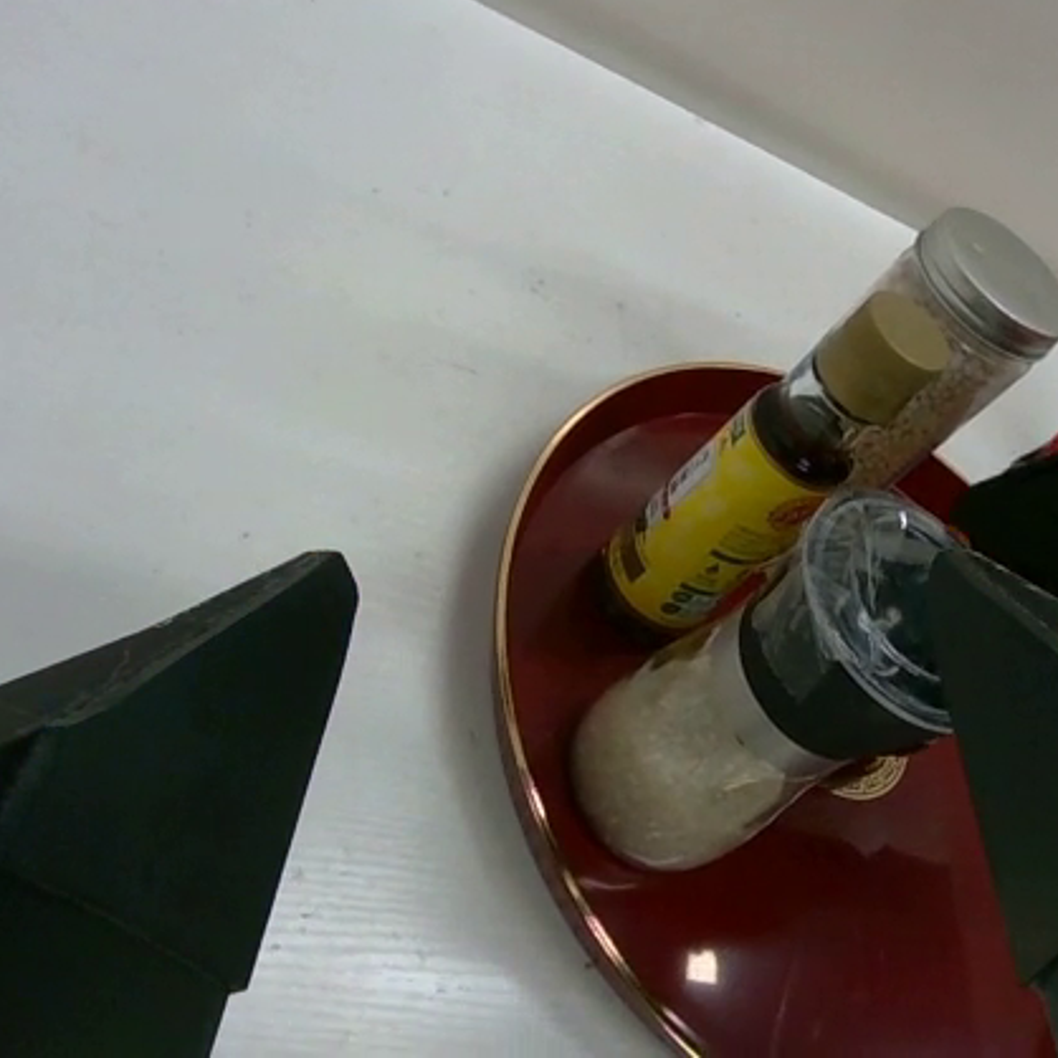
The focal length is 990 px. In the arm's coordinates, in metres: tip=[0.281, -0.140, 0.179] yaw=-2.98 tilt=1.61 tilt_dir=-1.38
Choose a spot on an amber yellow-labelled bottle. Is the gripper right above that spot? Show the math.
Amber yellow-labelled bottle: at (745, 494)
Going straight down, the gripper lands at: (310, 894)
Gap right in the image: about 0.076 m
Gap up in the image: about 0.100 m
Image right, in the arm's axes = (cos(yaw), sin(yaw)) = (cos(-2.98), sin(-2.98)) = (-0.987, -0.161)
Image up, in the arm's axes = (-sin(yaw), cos(yaw)) = (0.161, -0.987)
Move = gap right * image right + gap up * image up = 0.076 * (-0.987, -0.161) + 0.100 * (0.161, -0.987) = (-0.059, -0.111) m
Target = tip + move = (0.281, -0.140) + (-0.059, -0.111) = (0.222, -0.251) m
Distance to move = sqrt((-0.059)^2 + (-0.111)^2) = 0.126 m
Lined up (within 0.02 m)? 0.126 >= 0.02, so no
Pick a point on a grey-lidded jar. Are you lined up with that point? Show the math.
Grey-lidded jar: at (998, 299)
Going straight down, the gripper lands at: (310, 894)
Gap right in the image: about 0.130 m
Gap up in the image: about 0.158 m
Image right, in the arm's axes = (cos(yaw), sin(yaw)) = (cos(-2.98), sin(-2.98)) = (-0.987, -0.161)
Image up, in the arm's axes = (-sin(yaw), cos(yaw)) = (0.161, -0.987)
Move = gap right * image right + gap up * image up = 0.130 * (-0.987, -0.161) + 0.158 * (0.161, -0.987) = (-0.103, -0.177) m
Target = tip + move = (0.281, -0.140) + (-0.103, -0.177) = (0.178, -0.317) m
Distance to move = sqrt((-0.103)^2 + (-0.177)^2) = 0.205 m
Lined up (within 0.02 m)? 0.205 >= 0.02, so no
